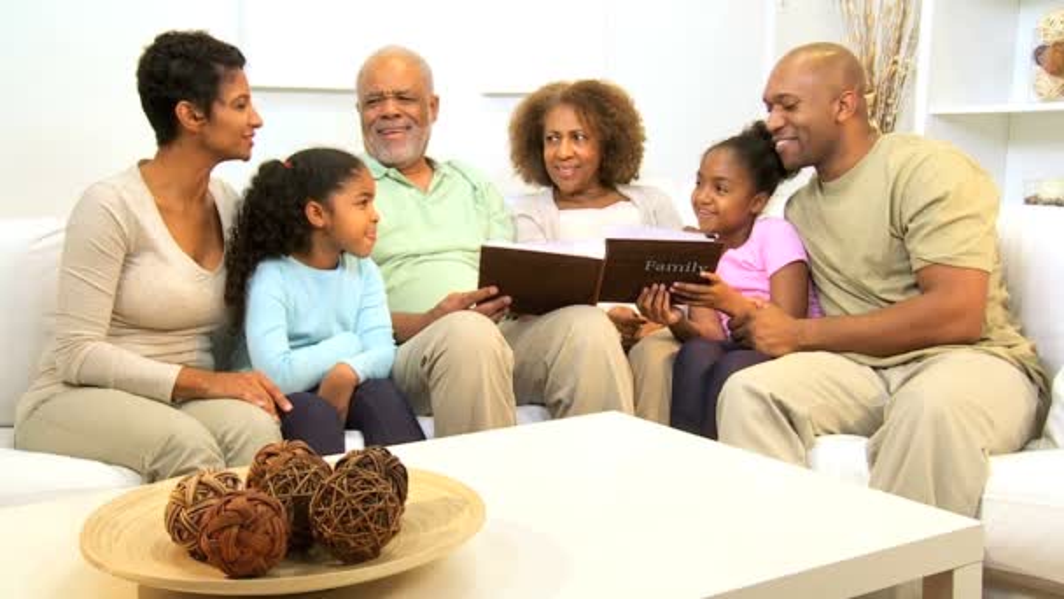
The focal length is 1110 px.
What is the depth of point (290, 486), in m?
1.092
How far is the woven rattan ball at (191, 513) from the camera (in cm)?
106.4
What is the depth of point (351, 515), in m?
1.056
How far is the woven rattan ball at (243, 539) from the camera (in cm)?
101.5
